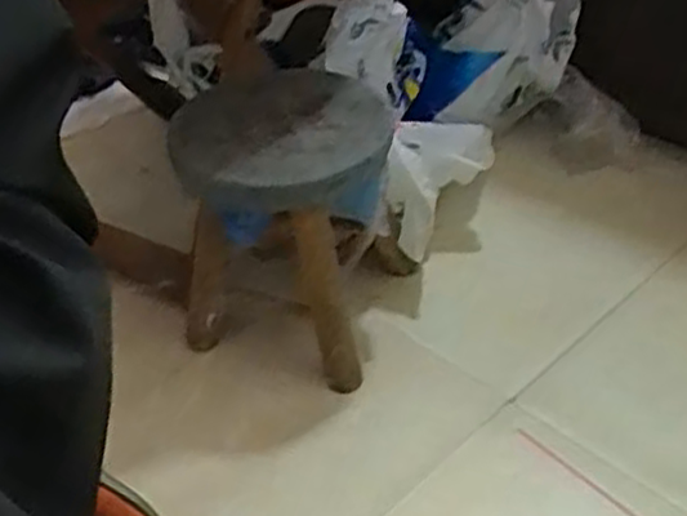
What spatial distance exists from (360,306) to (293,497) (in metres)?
0.31

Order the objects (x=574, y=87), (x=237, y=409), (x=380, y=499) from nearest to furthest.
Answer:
(x=380, y=499) < (x=237, y=409) < (x=574, y=87)

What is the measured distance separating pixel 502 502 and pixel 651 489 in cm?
18.3

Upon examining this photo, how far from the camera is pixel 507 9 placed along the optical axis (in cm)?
154.4

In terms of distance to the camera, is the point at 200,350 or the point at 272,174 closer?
the point at 272,174

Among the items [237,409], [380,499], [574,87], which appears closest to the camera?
[380,499]

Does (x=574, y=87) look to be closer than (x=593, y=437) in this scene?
No

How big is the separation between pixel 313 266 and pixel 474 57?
67.3 cm

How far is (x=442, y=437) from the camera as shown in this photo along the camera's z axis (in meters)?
1.14

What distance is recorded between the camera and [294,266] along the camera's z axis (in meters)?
1.18

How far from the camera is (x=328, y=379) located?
1209mm

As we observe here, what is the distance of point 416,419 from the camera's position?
1163 millimetres

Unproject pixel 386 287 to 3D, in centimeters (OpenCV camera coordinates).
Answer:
(6.0, 4.1, 132.3)

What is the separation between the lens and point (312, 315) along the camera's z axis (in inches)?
46.67

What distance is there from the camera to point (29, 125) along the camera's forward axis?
26.6 centimetres

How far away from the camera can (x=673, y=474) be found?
3.587 ft

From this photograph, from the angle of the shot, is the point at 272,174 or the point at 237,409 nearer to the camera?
the point at 272,174

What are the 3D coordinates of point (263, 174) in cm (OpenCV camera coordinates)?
(-9.3, -9.7, 108.7)

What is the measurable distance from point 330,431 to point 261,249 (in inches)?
9.66

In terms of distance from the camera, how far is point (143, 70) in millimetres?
1793

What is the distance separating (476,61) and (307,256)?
0.67 m

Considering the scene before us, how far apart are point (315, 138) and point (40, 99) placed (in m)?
0.82

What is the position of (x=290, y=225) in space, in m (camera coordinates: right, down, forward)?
(-0.065, -0.040, 1.144)
